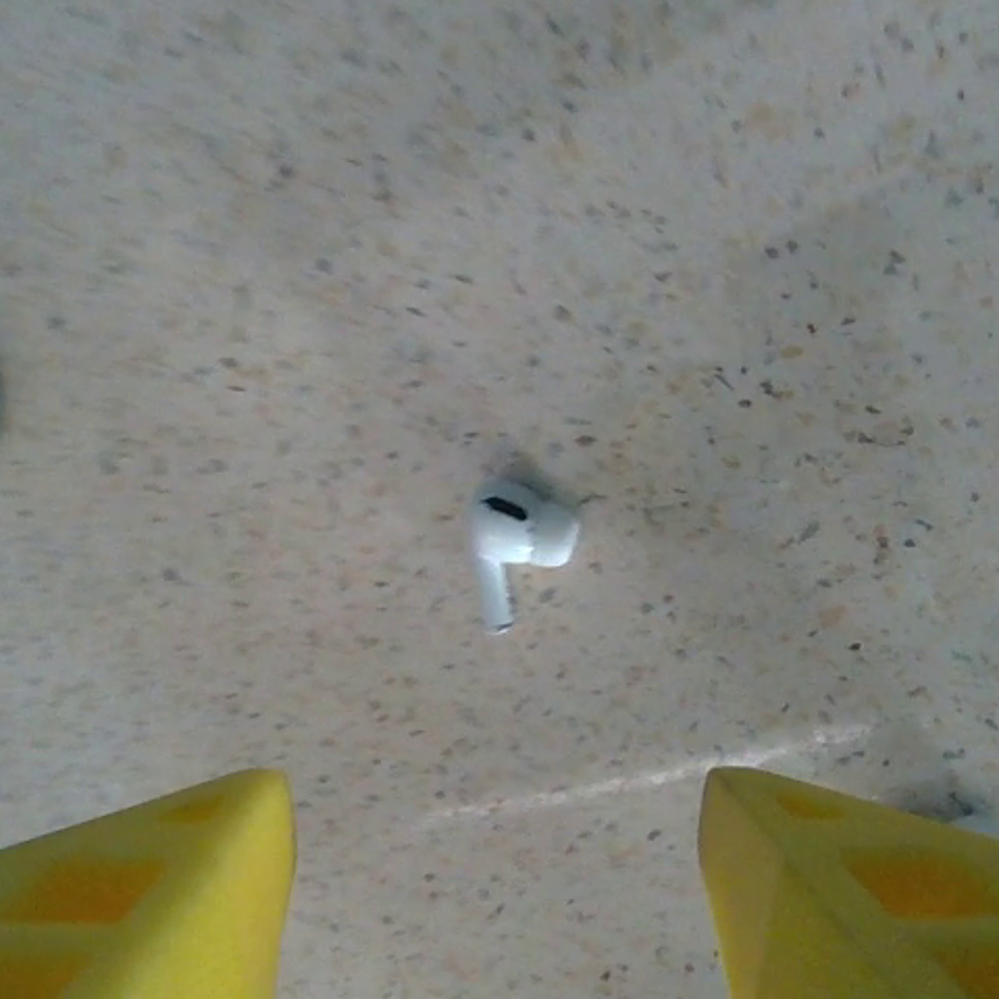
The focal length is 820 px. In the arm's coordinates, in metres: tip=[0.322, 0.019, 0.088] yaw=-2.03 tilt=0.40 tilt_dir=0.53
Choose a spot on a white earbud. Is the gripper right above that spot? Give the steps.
White earbud: at (519, 529)
Where the gripper would land: (623, 589)
Gap right in the image ≈ -0.017 m
Gap up in the image ≈ 0.015 m
Image right, in the arm's axes = (cos(yaw), sin(yaw)) = (cos(-2.03), sin(-2.03)) = (-0.443, -0.896)
Image up, in the arm's axes = (-sin(yaw), cos(yaw)) = (0.896, -0.443)
Move = gap right × image right + gap up × image up = -0.017 × (-0.443, -0.896) + 0.015 × (0.896, -0.443) = (0.021, 0.009) m
New position = tip + move = (0.322, 0.019) + (0.021, 0.009) = (0.343, 0.028) m
Length of the move = √(0.021² + 0.009²) = 0.023 m
Lined up (within 0.02 m)? 0.023 ≥ 0.02, so no
